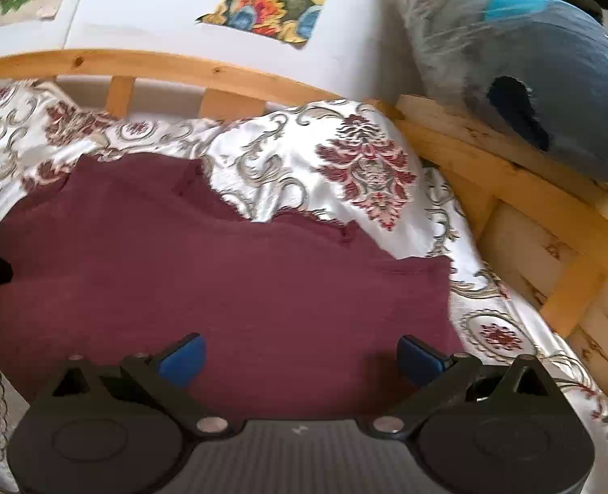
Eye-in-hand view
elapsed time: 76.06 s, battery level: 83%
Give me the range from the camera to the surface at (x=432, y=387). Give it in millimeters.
Approximately 68 mm

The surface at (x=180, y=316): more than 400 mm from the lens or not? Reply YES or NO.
NO

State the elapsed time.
The elapsed time is 76.06 s.

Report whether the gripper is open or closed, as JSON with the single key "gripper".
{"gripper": "open"}

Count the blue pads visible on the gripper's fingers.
There are two blue pads.

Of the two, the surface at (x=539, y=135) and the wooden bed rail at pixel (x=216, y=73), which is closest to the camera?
The surface at (x=539, y=135)

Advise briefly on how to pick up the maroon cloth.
Pinch a fold and lift gently.

